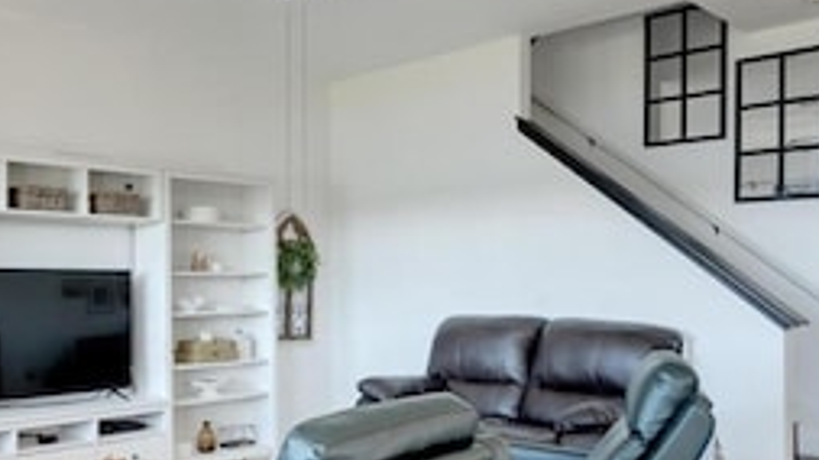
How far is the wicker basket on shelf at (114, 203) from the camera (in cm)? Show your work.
Edges: (88, 203), (148, 203)
True size ≈ 36.0 cm
Apparent size = 148 - 88 = 60 px
Focal length ≈ 880 px
Distance from the camera = focal length * true size / apparent size = 880 * 36.0 / 60 = 528.0 cm
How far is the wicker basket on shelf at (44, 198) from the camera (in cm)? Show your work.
Edges: (6, 196), (74, 199)
True size ≈ 38.0 cm
Apparent size = sqrt((74 - 6)^2 + (199 - 196)^2) = 68 px
Distance from the camera = focal length * true size / apparent size = 880 * 38.0 / 68 = 491.8 cm
